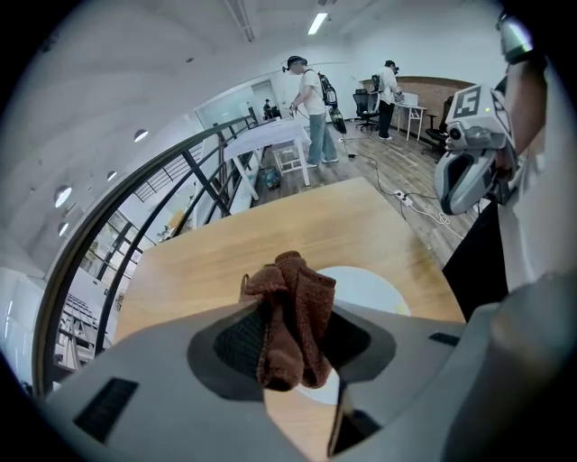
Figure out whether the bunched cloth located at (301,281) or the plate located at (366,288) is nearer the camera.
bunched cloth
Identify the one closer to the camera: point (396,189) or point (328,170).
point (396,189)
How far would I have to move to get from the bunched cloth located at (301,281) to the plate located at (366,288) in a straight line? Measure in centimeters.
11
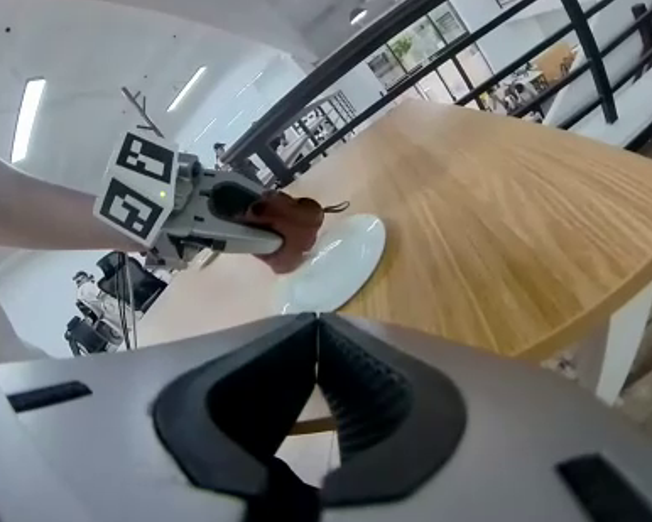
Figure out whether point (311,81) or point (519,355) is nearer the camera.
point (519,355)
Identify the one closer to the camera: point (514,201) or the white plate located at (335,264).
point (514,201)
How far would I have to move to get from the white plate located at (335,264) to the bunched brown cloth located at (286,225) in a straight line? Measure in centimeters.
7
